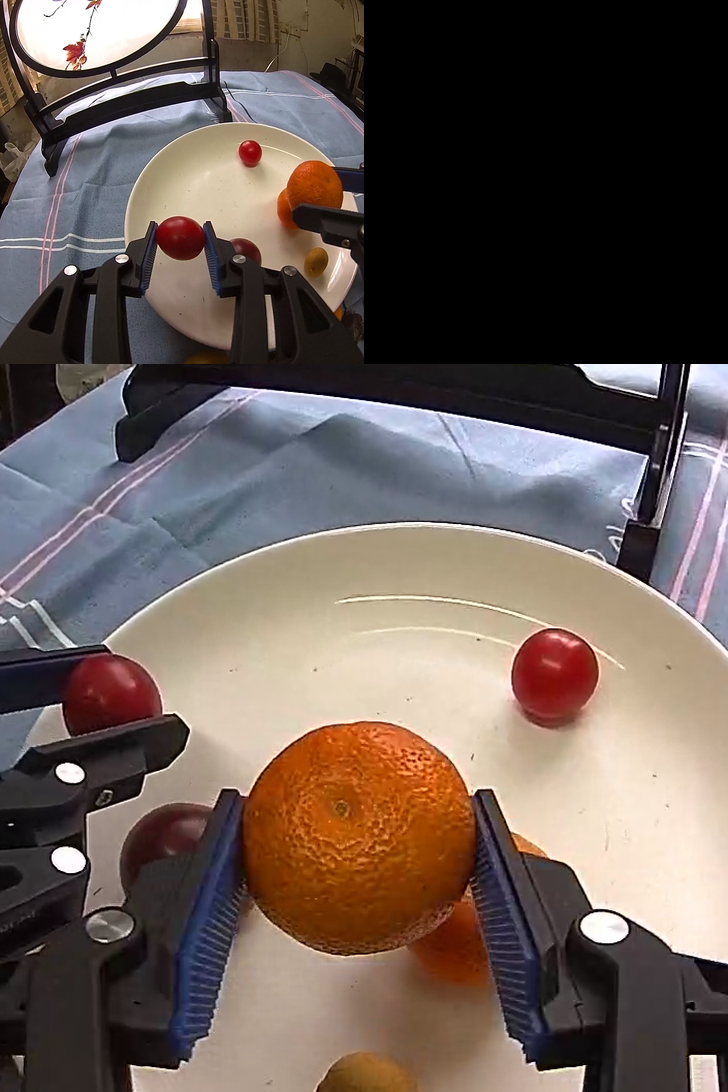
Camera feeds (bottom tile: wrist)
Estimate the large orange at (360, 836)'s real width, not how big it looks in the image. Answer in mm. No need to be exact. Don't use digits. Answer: forty millimetres
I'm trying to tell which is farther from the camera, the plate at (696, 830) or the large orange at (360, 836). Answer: the plate
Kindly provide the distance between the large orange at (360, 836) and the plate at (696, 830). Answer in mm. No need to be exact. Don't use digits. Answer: one hundred thirty-one millimetres
